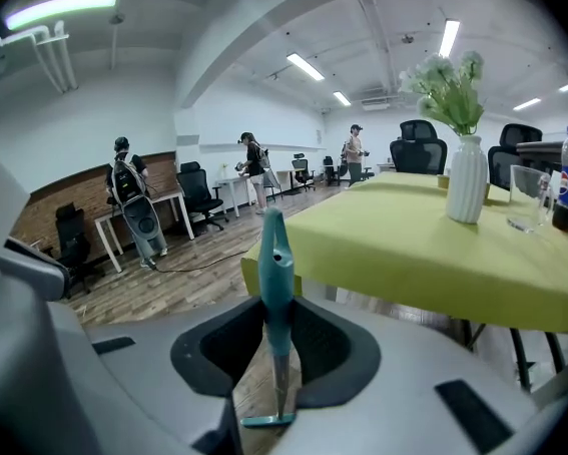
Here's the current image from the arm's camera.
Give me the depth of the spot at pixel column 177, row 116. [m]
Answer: 1.793 metres
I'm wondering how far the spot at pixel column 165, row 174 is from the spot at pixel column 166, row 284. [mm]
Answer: 1982 millimetres
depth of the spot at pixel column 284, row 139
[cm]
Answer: 397.7 centimetres
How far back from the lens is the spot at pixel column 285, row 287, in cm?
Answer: 9.2 centimetres
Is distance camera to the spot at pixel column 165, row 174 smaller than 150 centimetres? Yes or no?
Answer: no
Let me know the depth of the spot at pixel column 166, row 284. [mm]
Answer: 1162 millimetres
